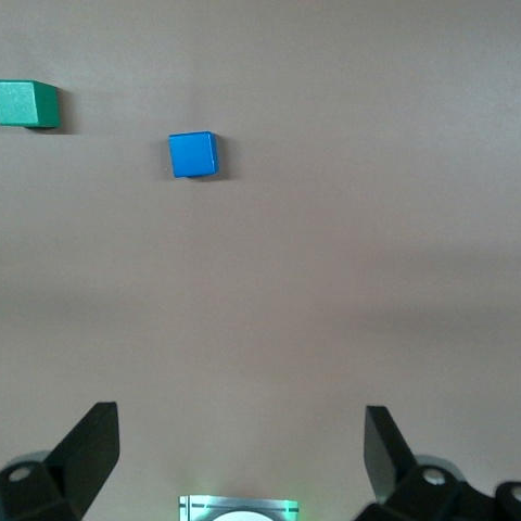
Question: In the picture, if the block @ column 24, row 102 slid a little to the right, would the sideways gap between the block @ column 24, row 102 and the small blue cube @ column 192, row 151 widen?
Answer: no

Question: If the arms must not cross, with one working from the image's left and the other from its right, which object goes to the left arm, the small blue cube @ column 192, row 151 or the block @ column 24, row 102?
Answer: the block

